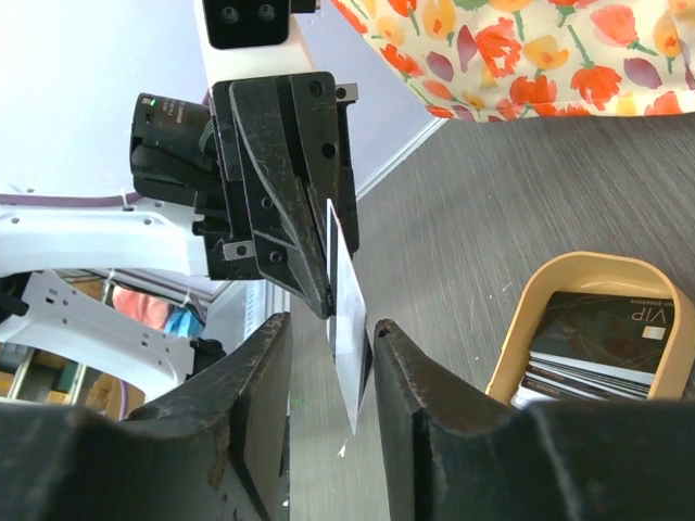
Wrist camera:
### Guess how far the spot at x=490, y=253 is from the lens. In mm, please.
Maybe 436 mm.

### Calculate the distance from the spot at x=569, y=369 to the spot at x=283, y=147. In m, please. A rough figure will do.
About 0.24 m, straight-line.

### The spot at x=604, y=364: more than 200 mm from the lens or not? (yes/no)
Yes.

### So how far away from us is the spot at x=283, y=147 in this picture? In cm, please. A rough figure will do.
I'd say 22 cm.

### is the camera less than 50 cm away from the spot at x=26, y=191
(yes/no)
Yes.

